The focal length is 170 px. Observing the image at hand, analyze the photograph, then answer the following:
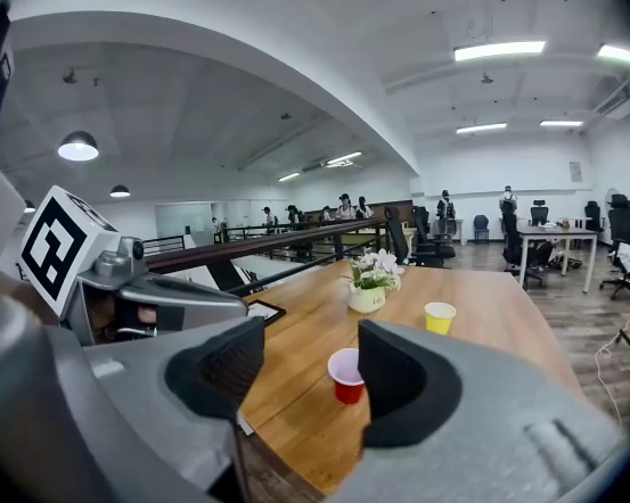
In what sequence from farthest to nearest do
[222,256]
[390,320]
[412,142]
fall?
[412,142] → [222,256] → [390,320]

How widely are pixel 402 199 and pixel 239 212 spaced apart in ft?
17.88

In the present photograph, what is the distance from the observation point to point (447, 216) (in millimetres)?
4089

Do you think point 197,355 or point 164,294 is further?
point 164,294

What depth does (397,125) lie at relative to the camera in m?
2.84

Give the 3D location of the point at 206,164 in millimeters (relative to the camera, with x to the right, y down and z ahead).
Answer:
(-3770, -2979, 4879)

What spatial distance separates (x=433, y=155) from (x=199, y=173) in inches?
300.72

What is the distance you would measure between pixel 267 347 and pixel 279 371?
0.09 metres

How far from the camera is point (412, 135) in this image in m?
4.05

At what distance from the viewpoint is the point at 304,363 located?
348 mm

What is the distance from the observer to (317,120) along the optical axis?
10.873ft

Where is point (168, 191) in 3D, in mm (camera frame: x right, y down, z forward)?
(-4625, -1793, 4156)

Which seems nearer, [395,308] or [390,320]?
[390,320]

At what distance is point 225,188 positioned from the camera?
5.30 metres

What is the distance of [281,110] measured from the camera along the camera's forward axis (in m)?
2.95

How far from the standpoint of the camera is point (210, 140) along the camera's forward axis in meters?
3.63

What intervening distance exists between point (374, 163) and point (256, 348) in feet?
21.49

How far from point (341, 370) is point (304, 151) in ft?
19.69

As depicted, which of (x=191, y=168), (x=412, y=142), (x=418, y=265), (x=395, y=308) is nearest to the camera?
(x=395, y=308)

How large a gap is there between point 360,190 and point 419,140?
259.8 centimetres

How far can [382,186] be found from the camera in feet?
17.85

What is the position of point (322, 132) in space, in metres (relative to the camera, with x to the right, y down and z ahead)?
(0.240, -3.179, 3.974)

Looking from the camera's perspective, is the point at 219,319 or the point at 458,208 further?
the point at 458,208
